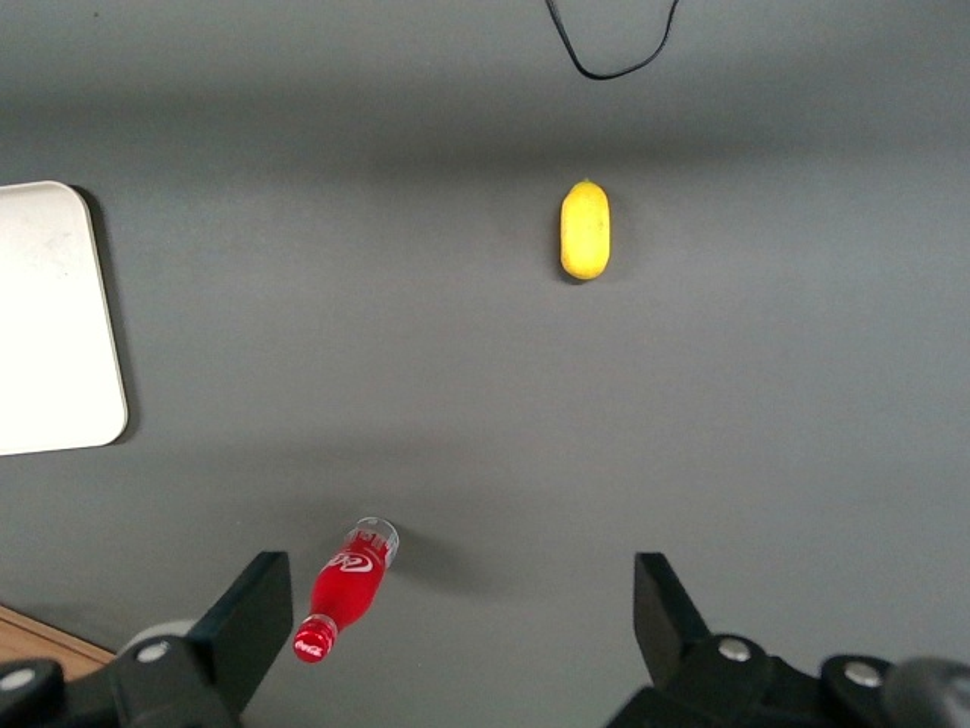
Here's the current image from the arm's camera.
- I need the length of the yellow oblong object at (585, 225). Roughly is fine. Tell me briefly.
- 85 millimetres or so.
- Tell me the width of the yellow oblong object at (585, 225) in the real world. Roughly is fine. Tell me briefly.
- About 41 millimetres, judging by the image.
